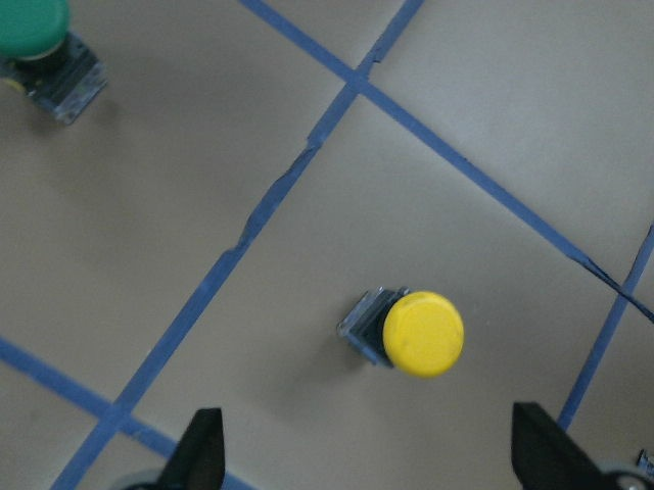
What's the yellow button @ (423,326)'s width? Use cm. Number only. 3.7
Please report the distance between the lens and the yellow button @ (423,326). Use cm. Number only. 21.2
